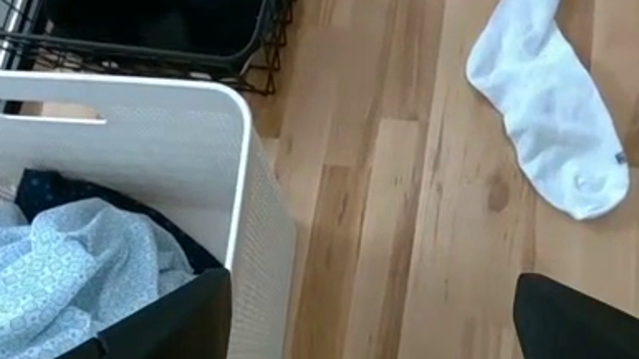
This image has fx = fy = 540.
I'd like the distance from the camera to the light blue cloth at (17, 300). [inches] 11.1
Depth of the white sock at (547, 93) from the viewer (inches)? 18.0
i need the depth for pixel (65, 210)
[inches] 13.9
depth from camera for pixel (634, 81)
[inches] 18.6
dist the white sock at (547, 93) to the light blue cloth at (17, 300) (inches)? 16.5
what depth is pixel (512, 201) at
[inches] 17.9
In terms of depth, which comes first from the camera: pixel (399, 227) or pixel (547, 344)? pixel (547, 344)
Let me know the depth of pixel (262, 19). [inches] 16.0
